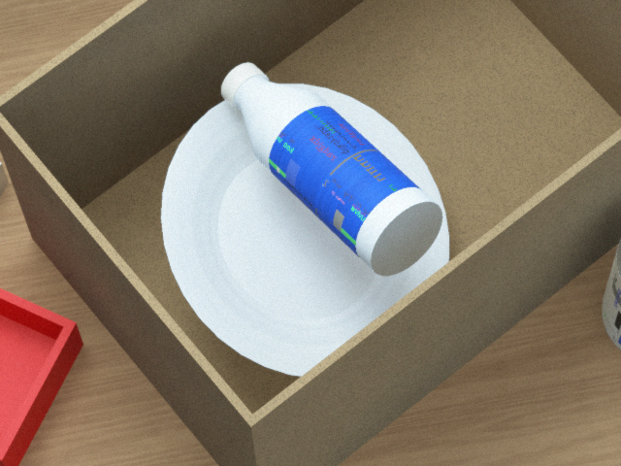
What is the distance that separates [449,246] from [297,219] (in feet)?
0.388

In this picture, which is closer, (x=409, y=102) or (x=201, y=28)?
(x=201, y=28)

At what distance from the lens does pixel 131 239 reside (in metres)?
1.621

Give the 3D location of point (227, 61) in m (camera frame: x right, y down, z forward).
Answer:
(-0.057, -0.117, 1.603)

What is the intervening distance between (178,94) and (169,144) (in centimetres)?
6.6

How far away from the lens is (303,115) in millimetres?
1483

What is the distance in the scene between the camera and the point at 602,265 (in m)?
1.610

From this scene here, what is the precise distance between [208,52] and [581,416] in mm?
349

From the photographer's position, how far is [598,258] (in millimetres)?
1610

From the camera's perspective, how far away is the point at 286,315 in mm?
1539

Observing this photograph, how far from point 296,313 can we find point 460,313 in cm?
12.7

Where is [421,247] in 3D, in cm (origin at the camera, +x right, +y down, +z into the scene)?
(7.0, 0.9, 146.7)

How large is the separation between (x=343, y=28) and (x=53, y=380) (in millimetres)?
333

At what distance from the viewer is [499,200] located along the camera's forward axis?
1626mm

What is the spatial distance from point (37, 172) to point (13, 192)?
23.4cm

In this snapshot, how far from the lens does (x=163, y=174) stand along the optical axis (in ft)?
5.374

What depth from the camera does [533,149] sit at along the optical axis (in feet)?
5.378

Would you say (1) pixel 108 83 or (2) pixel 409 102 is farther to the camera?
(2) pixel 409 102

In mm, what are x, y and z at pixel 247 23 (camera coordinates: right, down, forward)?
(-42, -141, 1576)

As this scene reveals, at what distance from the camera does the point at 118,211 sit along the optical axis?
1.629m
